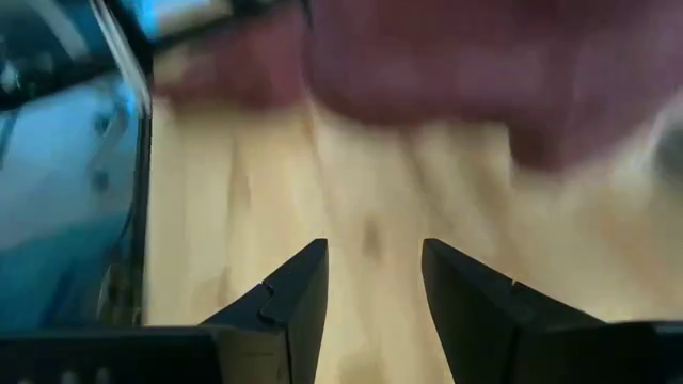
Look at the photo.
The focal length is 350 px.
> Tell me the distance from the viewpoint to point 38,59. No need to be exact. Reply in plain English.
That's 60 cm.
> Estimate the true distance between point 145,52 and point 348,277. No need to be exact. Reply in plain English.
Looks like 51 cm.
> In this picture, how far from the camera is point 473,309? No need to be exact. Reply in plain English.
Somewhere near 7 cm.
